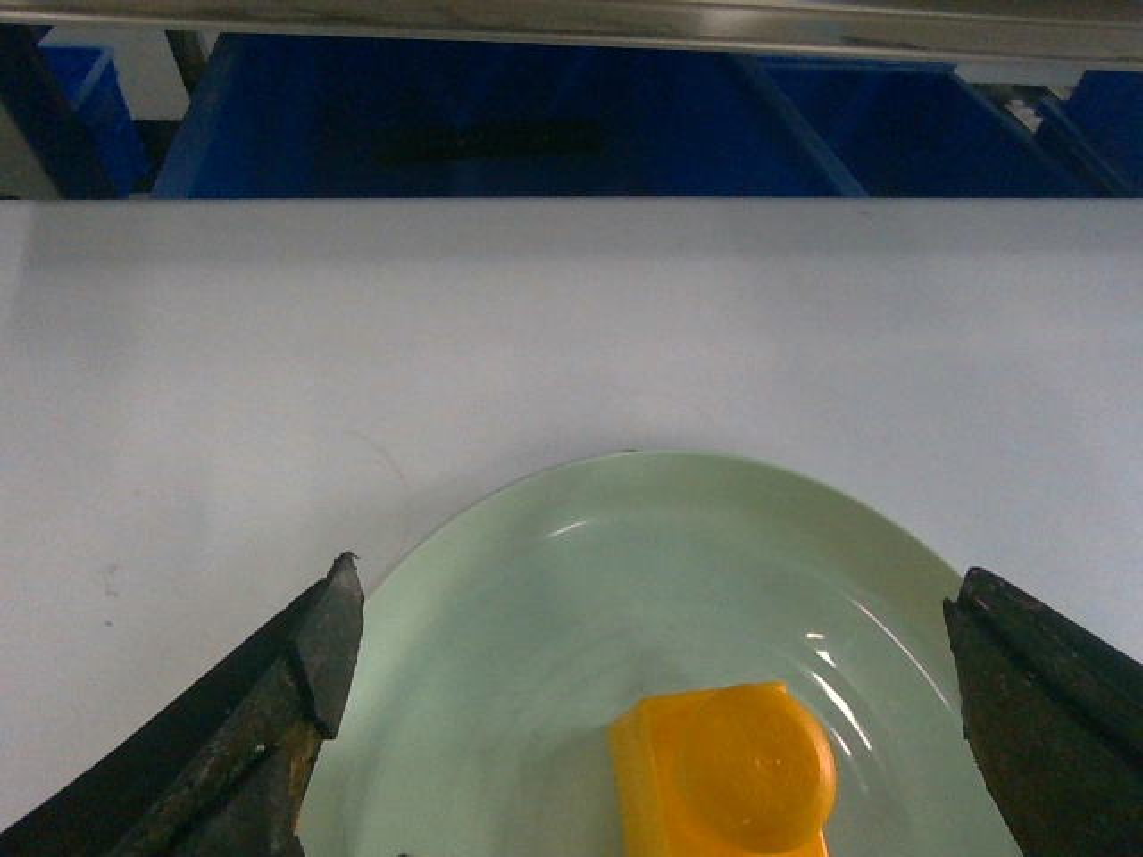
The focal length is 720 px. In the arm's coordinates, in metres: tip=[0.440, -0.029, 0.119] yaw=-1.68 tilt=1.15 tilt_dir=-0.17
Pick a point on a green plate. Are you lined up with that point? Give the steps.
Green plate: pixel (538, 609)
Spot straight below the gripper: (589, 744)
Error right in the image ~ -0.012 m
Error up in the image ~ 0.031 m
Image right, in the arm's axes = (cos(yaw), sin(yaw)) = (cos(-1.68), sin(-1.68)) = (-0.109, -0.994)
Image up, in the arm's axes = (-sin(yaw), cos(yaw)) = (0.994, -0.109)
Move = error right * image right + error up * image up = -0.012 * (-0.109, -0.994) + 0.031 * (0.994, -0.109) = (0.032, 0.009) m
New position = tip + move = (0.440, -0.029) + (0.032, 0.009) = (0.472, -0.020) m
Length of the move = sqrt(0.032**2 + 0.009**2) = 0.033 m
Lined up (within 0.02 m)? 0.033 >= 0.02, so no
